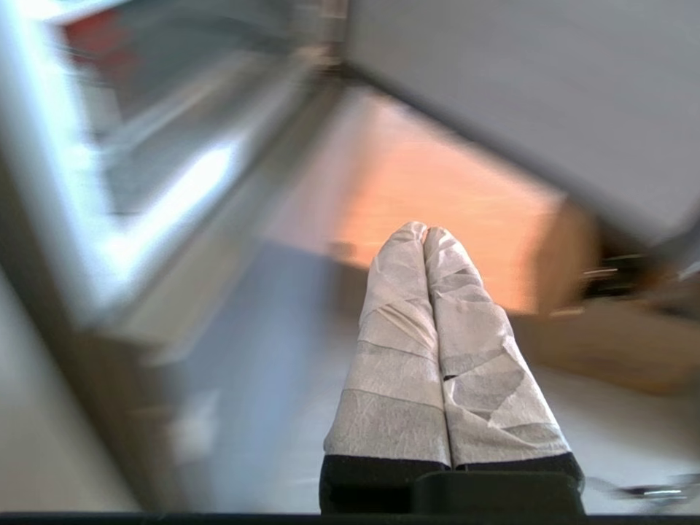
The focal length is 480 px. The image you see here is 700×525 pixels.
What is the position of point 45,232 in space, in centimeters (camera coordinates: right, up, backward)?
(-19.7, 1.9, -32.0)

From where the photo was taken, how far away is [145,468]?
1.702 ft

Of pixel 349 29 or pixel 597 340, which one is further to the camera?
pixel 597 340

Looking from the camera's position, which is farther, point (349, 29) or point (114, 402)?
point (349, 29)

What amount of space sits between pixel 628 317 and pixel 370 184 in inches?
40.83

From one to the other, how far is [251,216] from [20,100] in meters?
0.264

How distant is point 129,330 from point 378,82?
0.512 meters

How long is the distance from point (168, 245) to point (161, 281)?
0.034 metres

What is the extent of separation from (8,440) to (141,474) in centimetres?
20.2

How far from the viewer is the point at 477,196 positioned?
189.2 centimetres

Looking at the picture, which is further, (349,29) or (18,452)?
(349,29)

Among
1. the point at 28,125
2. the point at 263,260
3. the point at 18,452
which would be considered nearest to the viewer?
the point at 28,125

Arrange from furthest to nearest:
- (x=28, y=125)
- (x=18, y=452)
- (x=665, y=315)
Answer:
(x=665, y=315) > (x=18, y=452) > (x=28, y=125)

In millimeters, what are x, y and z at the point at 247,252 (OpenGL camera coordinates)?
(-104, 10, -495)

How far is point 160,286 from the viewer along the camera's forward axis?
43.7cm

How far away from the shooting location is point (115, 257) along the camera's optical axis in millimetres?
384

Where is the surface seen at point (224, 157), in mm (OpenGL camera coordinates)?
(-136, 114, -527)

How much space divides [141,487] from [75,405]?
0.645ft

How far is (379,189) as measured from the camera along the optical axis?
1.862m

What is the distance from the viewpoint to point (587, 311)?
3.959 feet

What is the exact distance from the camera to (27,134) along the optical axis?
0.281 meters

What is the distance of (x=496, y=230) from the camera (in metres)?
1.767
